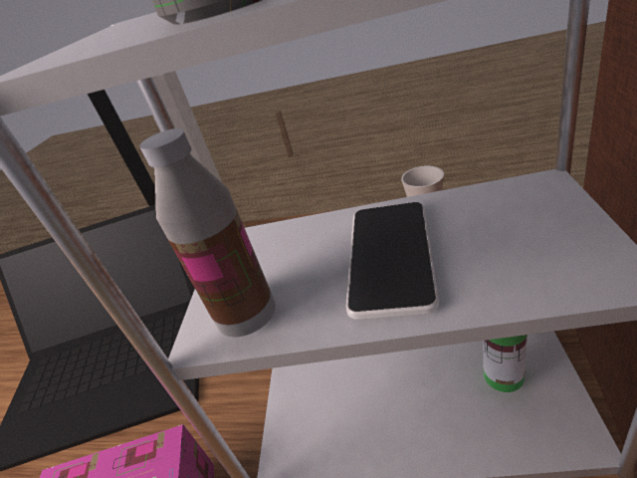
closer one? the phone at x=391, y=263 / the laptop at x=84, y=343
the phone
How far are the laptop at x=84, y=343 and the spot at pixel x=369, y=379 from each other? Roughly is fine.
around 53 cm
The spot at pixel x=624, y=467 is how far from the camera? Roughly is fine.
around 41 cm
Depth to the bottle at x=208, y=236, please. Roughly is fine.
around 30 cm
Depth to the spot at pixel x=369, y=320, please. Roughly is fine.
around 34 cm
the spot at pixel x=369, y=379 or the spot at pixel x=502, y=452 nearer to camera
the spot at pixel x=502, y=452
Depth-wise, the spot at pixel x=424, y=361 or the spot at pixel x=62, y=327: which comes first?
the spot at pixel x=424, y=361
